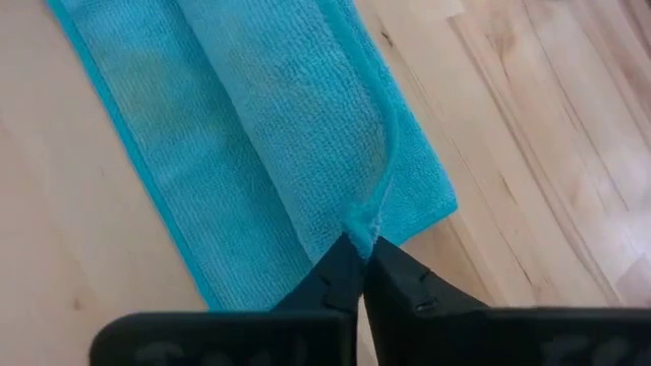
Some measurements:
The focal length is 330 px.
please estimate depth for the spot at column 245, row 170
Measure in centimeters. approximately 15.3 cm
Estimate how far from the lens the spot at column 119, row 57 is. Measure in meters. approximately 0.146 m
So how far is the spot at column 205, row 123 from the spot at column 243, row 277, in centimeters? approximately 7.2 cm
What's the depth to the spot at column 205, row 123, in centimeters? approximately 15.2 cm
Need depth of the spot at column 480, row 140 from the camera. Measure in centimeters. approximately 20.7 cm
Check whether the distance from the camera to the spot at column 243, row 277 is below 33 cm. yep
